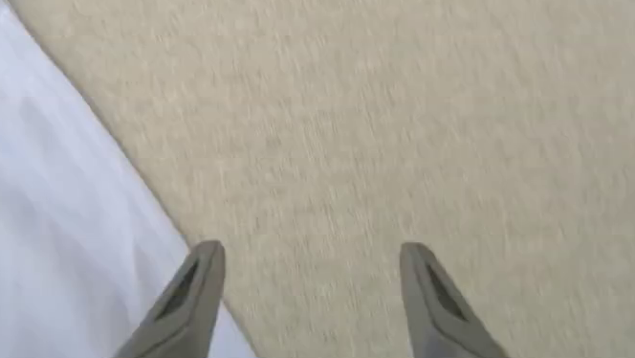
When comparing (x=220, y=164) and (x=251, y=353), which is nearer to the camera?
(x=251, y=353)

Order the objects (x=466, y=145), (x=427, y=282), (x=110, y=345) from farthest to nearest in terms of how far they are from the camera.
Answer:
1. (x=466, y=145)
2. (x=110, y=345)
3. (x=427, y=282)

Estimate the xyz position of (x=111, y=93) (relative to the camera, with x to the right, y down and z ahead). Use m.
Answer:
(-0.100, -0.041, 0.229)

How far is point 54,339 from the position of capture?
0.18m

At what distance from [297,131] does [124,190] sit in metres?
0.08

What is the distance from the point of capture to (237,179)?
0.671ft

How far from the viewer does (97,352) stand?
6.82 inches

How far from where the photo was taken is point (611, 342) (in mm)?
170

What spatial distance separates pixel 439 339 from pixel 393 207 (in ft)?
0.38

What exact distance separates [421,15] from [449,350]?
19.5 centimetres

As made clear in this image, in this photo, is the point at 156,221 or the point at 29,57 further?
the point at 29,57

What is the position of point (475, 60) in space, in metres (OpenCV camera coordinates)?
(0.074, -0.055, 0.223)

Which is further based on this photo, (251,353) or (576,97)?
(576,97)

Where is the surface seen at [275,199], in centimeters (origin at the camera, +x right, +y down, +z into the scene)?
(-1.8, 0.9, 20.0)

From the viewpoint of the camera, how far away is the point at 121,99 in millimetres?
227

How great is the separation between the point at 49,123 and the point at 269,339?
145 mm

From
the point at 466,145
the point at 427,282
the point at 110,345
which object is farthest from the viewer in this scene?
the point at 466,145

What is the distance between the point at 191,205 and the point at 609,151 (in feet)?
0.59

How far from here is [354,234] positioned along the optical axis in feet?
0.63

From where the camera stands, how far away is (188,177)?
207mm

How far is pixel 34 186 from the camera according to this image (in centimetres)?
20.8

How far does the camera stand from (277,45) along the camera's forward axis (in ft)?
0.77

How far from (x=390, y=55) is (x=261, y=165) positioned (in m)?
0.08
